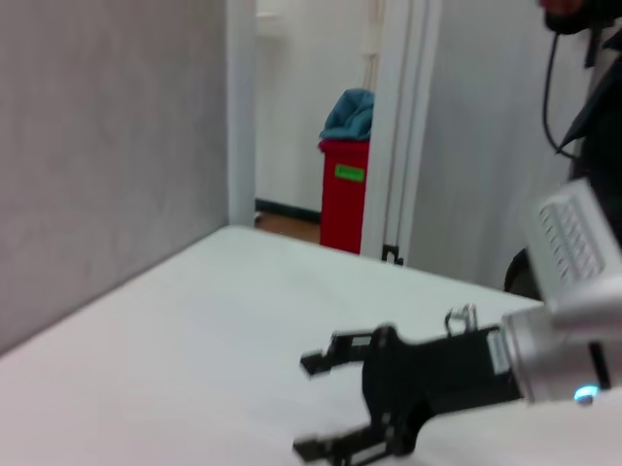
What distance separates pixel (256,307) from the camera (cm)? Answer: approximately 65.9 cm
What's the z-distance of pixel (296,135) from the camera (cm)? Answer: approximately 308.1 cm
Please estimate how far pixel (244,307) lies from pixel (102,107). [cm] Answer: approximately 26.0 cm
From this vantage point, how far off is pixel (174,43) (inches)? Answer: approximately 27.8 in
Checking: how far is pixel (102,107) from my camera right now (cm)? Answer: approximately 62.2 cm
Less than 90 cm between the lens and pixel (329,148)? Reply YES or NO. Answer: NO
